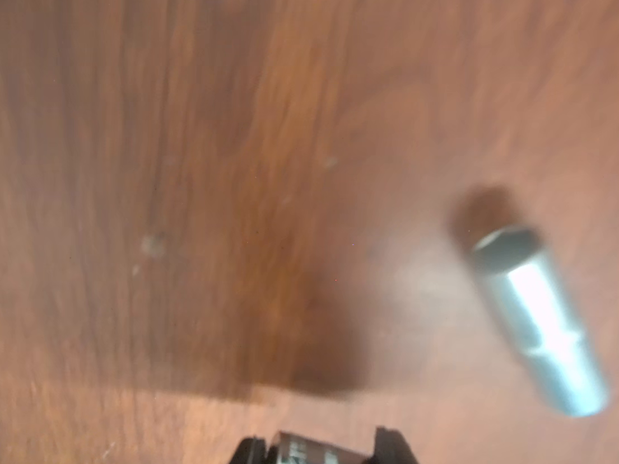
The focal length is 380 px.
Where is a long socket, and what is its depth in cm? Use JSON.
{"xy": [538, 317], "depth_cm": 8.4}
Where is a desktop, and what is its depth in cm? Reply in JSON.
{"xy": [84, 120], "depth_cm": 8.0}
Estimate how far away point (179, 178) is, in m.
0.09
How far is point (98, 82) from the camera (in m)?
0.08
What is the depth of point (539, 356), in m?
0.09
